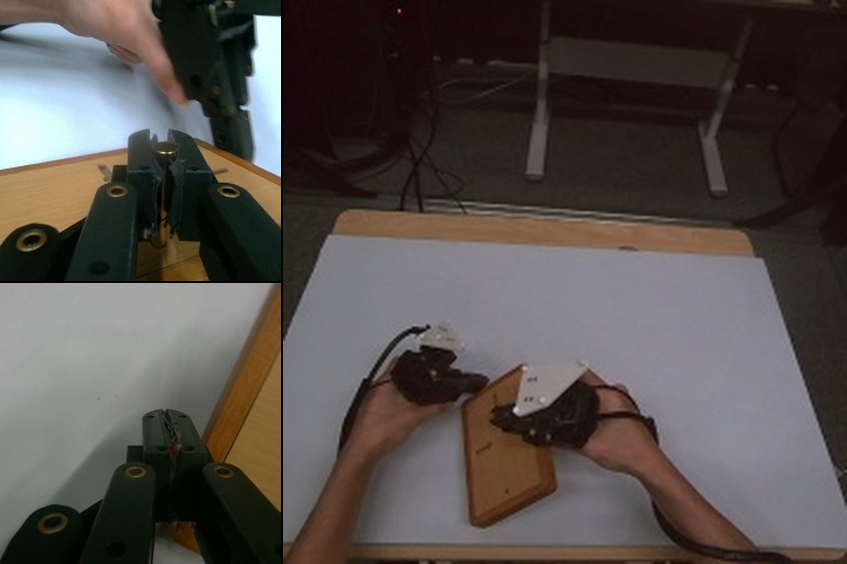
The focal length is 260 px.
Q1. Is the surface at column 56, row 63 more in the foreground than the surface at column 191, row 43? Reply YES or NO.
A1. NO

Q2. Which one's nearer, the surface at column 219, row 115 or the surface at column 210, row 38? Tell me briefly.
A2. The surface at column 210, row 38 is the nearer one.

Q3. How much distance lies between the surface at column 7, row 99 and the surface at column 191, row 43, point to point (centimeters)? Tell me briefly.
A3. Around 16.2 cm, point to point.

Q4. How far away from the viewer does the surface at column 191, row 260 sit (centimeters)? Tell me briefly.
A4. Estimated at 8.2 cm.

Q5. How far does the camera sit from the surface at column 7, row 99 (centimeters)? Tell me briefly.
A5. Close to 21.7 cm.

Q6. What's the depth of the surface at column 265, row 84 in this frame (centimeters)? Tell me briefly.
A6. The camera is 28.2 cm from the surface at column 265, row 84.

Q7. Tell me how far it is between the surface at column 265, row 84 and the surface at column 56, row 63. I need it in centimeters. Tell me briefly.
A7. roughly 22.2 cm

